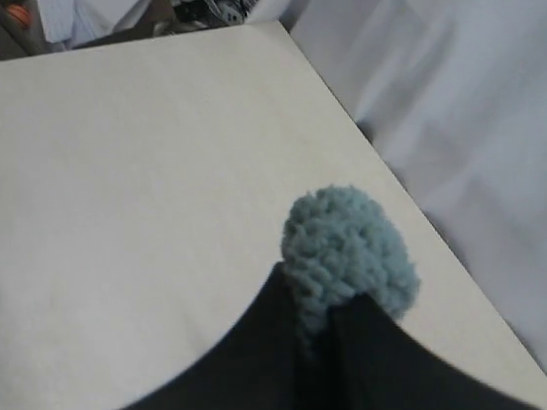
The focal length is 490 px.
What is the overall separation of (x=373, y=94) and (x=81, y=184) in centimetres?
43.8

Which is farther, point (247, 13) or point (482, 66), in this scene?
point (247, 13)

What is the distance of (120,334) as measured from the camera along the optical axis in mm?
536

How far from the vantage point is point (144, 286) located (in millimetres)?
569

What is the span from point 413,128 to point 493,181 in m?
0.137

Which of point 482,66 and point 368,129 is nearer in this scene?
point 482,66

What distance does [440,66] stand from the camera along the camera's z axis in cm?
64.6

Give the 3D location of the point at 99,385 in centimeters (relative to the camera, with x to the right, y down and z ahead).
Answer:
(-17.2, 17.9, 50.4)

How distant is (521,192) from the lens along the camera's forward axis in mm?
642

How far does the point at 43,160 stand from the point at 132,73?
19.1cm

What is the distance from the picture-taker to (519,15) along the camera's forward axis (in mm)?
549

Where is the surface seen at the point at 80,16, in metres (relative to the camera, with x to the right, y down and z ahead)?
(-0.431, -0.423, 1.099)

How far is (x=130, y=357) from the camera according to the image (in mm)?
528

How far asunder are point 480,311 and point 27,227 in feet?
2.071

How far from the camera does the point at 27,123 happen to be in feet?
2.006

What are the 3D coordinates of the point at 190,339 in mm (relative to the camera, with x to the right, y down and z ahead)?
(-92, 149, 558)

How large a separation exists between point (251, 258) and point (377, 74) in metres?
0.337

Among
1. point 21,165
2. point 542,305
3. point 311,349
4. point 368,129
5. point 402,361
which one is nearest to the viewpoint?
point 402,361

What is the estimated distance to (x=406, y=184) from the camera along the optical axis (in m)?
0.777

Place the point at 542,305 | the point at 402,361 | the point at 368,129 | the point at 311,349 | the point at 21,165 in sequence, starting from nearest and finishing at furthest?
the point at 402,361 → the point at 311,349 → the point at 21,165 → the point at 542,305 → the point at 368,129

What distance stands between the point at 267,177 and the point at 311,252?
605 millimetres

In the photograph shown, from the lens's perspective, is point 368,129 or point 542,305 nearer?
point 542,305

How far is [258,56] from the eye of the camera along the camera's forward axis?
0.826m
